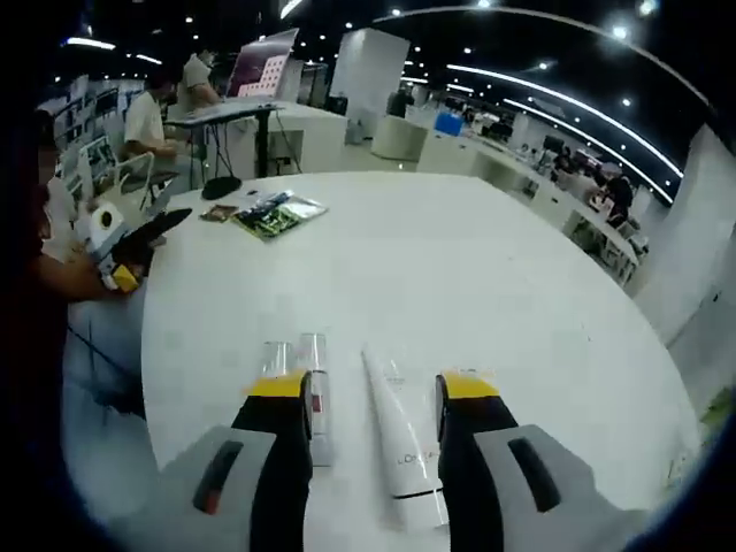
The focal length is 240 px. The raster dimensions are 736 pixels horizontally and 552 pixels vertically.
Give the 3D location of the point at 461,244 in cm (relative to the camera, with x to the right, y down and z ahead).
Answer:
(17.8, -5.1, 46.3)

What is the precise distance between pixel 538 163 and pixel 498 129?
1.095 metres

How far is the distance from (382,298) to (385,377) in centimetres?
11.2

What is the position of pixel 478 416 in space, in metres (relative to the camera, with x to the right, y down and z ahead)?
(0.038, 0.052, 0.069)

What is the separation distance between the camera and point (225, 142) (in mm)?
1366

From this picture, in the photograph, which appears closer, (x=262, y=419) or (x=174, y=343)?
(x=262, y=419)

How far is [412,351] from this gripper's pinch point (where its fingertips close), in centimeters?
14.0

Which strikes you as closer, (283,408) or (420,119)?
(283,408)

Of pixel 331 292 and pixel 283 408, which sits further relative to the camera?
pixel 331 292

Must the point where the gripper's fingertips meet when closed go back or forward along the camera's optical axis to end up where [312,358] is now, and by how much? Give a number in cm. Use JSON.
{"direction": "forward", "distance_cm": 7.1}

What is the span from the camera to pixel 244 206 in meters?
0.414

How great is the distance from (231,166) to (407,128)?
101.06 inches

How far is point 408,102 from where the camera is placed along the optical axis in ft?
9.777

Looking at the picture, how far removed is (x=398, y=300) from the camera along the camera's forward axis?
314mm

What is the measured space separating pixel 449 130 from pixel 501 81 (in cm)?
290.0

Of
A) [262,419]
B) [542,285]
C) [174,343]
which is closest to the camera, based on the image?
[262,419]

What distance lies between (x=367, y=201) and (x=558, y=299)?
466 millimetres

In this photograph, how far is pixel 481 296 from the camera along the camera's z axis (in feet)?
1.157

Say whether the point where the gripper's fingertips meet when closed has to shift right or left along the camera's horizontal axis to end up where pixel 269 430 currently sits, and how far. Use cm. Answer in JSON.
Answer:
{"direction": "left", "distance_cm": 4.4}

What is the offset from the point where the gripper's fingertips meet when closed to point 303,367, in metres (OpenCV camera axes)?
(-0.071, 0.028, 0.062)

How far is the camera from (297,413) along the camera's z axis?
71 millimetres

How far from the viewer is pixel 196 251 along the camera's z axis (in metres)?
0.306

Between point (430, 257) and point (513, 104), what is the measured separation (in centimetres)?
532.7

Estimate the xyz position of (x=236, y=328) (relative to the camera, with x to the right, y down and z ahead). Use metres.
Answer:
(-0.151, 0.065, 0.234)

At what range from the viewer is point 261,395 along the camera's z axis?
7.9 centimetres

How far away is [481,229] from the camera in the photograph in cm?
54.5

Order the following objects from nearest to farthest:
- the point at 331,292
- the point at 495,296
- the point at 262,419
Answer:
the point at 262,419 → the point at 331,292 → the point at 495,296
